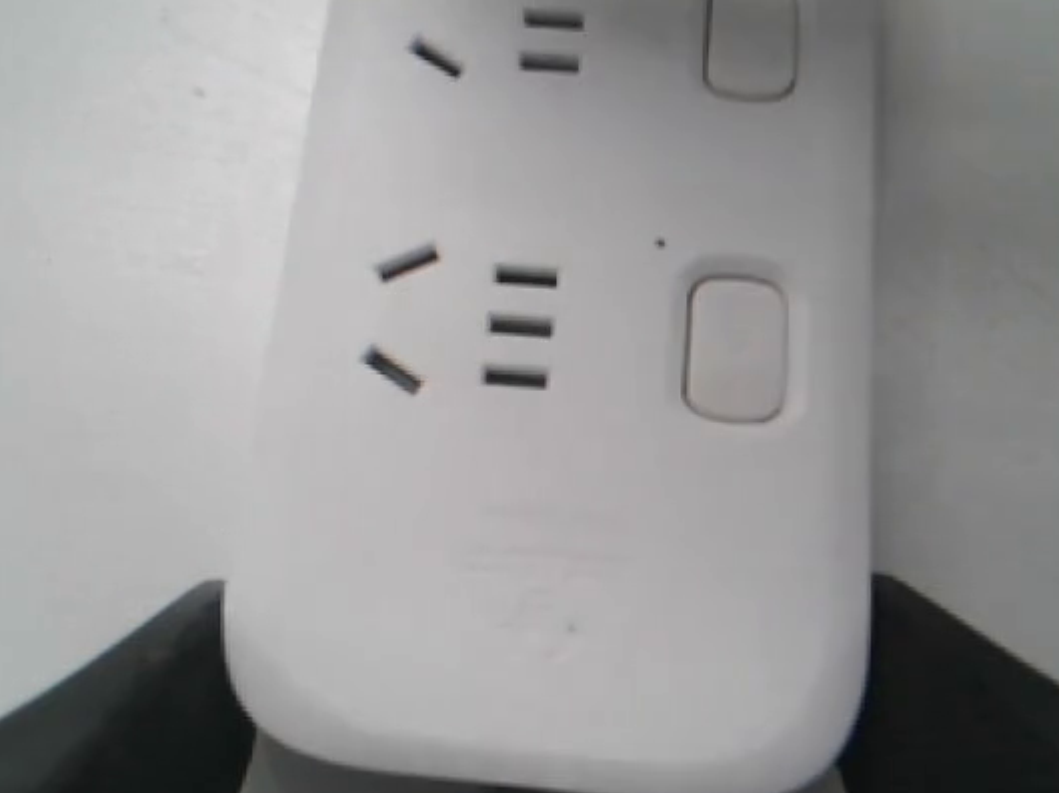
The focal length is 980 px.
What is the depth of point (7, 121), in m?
0.157
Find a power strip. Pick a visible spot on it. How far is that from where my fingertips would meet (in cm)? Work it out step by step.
Where the fingertips would meet: at (550, 688), depth ≈ 12.0 cm
Power strip: at (541, 453), depth ≈ 11.0 cm
Ahead = object depth - fingertip depth = 11.0 - 12.0 = -1.0 cm
Right of the fingertips ≈ -0.1 cm
Down from the fingertips ≈ -2.9 cm
Distance = sqrt(ahead^2 + right^2 + down^2) = sqrt((-1.0)^2 + (-0.1)^2 + (-2.9)^2) = 3.1 cm
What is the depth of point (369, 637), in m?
0.105
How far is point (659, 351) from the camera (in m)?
0.115
